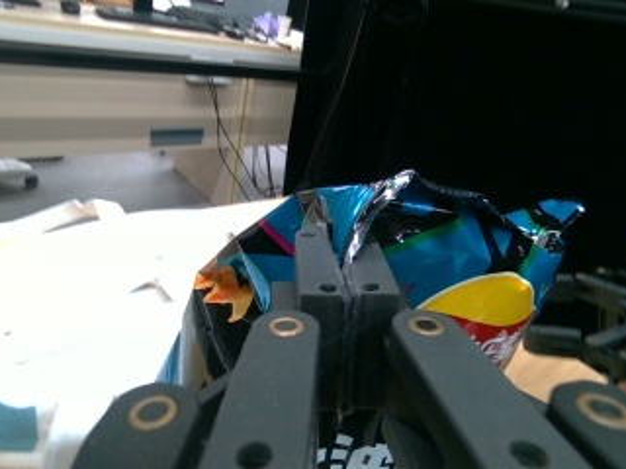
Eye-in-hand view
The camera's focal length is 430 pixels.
1. Quick one: depth of point (225, 90)?
~5.2 ft
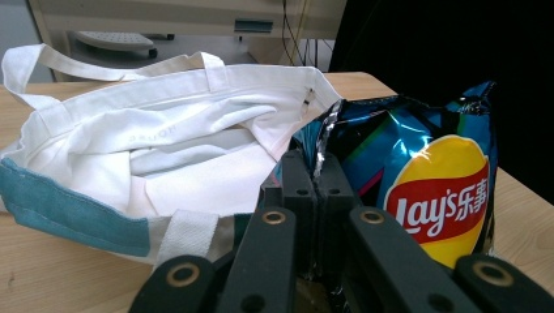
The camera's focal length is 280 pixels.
2. Quick one: depth of point (58, 283)?
~0.7 ft
